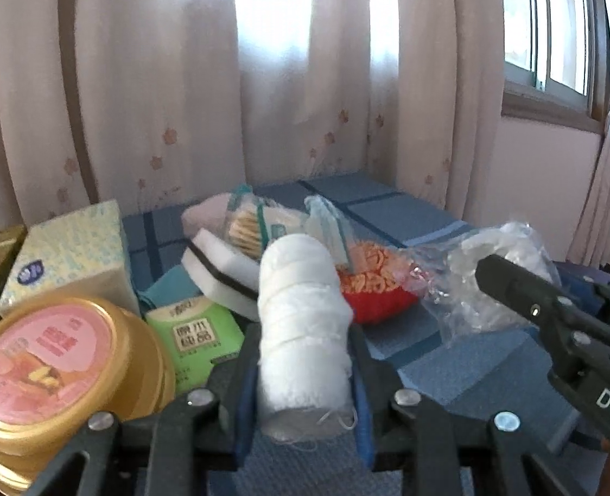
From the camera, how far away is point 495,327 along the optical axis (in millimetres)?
131

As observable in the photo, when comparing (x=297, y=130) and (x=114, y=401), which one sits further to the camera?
(x=297, y=130)

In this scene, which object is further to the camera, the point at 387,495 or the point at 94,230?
the point at 94,230

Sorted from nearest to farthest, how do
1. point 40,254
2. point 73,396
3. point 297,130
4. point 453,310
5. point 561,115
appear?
point 73,396 → point 453,310 → point 40,254 → point 297,130 → point 561,115

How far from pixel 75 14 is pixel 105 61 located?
0.244 ft

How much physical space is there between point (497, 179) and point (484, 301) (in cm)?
70.8

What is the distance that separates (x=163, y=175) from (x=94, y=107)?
124 mm

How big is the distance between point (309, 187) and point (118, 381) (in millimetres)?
366

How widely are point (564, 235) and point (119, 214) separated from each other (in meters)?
1.54

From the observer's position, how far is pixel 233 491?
107 mm

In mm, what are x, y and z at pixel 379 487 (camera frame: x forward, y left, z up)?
(110, -31, -100)

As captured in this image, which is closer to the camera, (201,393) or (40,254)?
(201,393)

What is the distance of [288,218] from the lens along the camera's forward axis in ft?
0.70

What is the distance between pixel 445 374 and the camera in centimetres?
16.4

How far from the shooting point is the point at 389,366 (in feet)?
0.30

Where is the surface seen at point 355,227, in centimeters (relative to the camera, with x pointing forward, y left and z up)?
(33.1, -5.1, 2.1)

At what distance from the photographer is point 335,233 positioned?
0.21 meters

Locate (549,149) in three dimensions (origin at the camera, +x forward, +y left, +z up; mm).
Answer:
(769, -737, 299)

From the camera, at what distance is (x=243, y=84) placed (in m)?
0.36

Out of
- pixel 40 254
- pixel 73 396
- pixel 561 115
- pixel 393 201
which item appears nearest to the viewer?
pixel 73 396

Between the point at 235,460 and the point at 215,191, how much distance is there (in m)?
0.39

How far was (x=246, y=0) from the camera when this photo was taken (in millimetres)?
311

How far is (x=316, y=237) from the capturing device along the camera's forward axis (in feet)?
0.67
